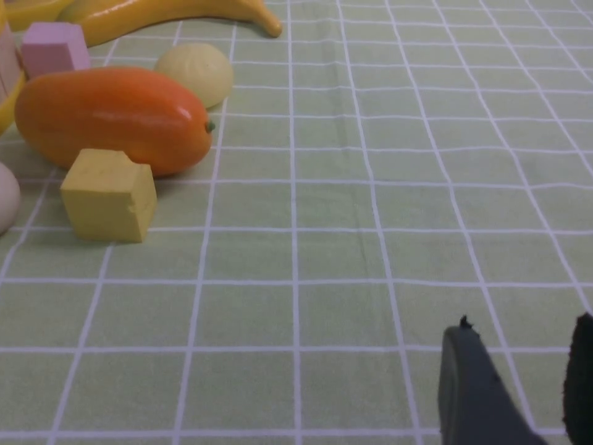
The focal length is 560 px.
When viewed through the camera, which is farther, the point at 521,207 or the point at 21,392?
the point at 521,207

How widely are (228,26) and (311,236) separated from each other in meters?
0.270

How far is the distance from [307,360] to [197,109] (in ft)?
0.506

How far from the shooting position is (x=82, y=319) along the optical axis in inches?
10.43

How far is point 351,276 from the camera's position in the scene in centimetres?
28.9

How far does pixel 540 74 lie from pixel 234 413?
37.0cm

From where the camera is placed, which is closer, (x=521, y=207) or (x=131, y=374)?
(x=131, y=374)

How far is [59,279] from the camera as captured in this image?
282mm

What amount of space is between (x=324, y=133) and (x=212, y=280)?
0.486ft

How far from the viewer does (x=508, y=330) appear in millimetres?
267

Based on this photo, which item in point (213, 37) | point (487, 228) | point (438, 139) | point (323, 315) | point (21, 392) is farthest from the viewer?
point (213, 37)

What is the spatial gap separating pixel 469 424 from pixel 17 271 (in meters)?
0.263

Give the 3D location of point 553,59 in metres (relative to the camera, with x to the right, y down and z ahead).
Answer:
(0.216, -0.137, 0.473)

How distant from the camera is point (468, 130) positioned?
392 millimetres

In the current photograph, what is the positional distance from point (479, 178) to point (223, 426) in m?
0.220

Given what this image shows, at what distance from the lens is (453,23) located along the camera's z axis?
0.517m

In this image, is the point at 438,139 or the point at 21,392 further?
the point at 438,139

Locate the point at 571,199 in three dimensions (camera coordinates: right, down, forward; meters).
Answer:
(0.167, -0.014, 0.340)

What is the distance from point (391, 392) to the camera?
24.1 cm

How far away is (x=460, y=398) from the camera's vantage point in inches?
3.42

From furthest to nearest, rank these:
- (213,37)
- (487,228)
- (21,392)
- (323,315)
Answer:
(213,37), (487,228), (323,315), (21,392)

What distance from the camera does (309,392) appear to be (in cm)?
24.0

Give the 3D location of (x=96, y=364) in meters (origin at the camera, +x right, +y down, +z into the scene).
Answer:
(-0.088, 0.062, 0.247)
